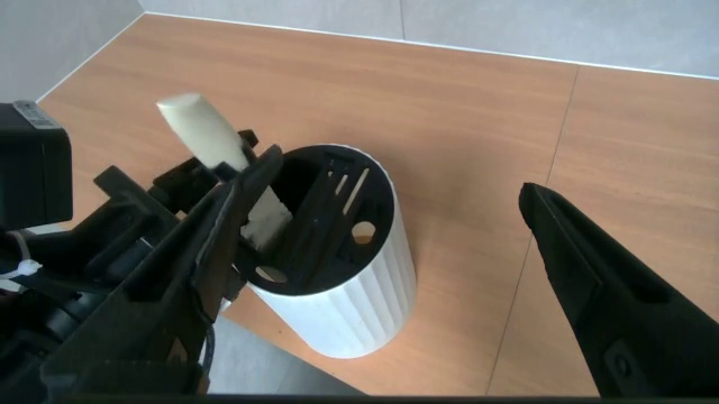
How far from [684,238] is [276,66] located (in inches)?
30.33

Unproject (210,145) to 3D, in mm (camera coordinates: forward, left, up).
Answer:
(254, 102, 39)

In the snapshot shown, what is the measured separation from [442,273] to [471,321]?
0.224 feet

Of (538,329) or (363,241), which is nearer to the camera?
(363,241)

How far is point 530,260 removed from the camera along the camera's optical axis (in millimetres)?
457

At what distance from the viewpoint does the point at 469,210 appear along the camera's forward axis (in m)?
0.513

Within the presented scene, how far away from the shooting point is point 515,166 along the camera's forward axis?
542 mm

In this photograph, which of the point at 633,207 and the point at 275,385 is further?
the point at 275,385

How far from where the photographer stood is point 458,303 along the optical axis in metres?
0.442

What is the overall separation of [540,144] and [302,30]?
0.603m

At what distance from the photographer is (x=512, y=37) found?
62.4cm

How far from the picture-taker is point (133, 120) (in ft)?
2.617

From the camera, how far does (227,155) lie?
0.262 metres

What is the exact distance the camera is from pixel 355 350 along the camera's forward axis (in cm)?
40.1

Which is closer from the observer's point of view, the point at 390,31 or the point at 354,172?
the point at 354,172

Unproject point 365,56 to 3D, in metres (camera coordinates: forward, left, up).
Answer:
(0.771, -0.016, 0.306)

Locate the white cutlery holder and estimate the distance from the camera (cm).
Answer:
(360, 303), 31.2 cm

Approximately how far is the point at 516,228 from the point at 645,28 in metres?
0.357
